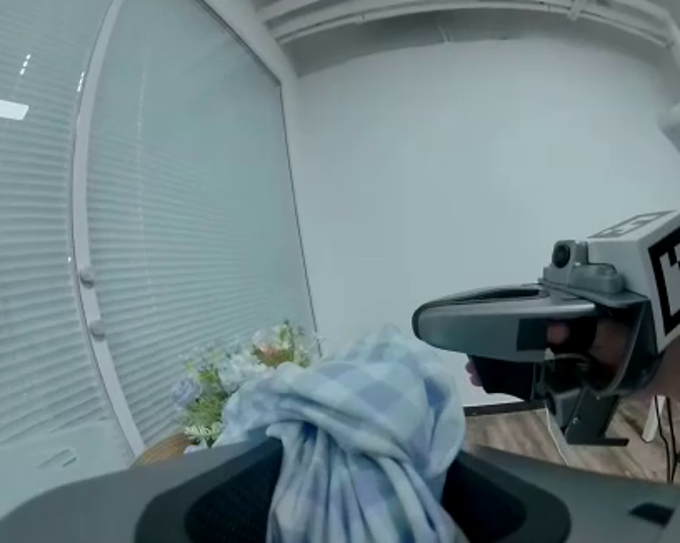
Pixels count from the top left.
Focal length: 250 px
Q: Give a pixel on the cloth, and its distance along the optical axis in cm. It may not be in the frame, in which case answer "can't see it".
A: <367, 515>, 5 centimetres
